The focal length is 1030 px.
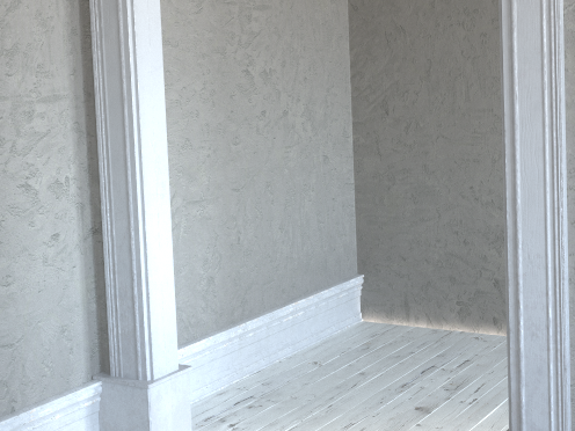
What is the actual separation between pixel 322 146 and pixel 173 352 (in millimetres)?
2003

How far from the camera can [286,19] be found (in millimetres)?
5615

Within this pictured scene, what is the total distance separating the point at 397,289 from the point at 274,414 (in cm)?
176

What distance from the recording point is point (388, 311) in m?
6.35

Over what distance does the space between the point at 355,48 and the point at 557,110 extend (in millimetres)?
3095

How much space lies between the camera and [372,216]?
6310 millimetres

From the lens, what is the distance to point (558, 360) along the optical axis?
3340 mm

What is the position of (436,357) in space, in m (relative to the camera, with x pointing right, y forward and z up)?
(0.80, 5.57, -0.76)

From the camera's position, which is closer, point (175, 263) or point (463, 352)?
point (175, 263)

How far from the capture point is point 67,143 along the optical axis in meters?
4.21

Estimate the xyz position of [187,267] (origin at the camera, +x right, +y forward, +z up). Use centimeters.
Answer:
(-48, 494, -25)

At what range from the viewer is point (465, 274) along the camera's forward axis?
19.8 feet

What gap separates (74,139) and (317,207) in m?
2.05

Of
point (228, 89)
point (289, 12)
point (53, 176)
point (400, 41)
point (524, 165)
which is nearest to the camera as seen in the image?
point (524, 165)

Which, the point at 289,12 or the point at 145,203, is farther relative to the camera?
the point at 289,12

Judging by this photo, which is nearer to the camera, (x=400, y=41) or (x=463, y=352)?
(x=463, y=352)

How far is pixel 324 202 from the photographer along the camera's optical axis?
6.04 metres

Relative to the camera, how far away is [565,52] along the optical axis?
321cm

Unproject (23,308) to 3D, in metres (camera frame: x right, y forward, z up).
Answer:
(-1.03, 4.04, -0.36)

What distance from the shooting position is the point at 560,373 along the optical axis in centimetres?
335

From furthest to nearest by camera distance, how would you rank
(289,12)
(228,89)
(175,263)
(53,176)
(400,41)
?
(400,41)
(289,12)
(228,89)
(175,263)
(53,176)

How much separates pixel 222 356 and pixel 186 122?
47.0 inches

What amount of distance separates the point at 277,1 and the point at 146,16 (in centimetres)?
151
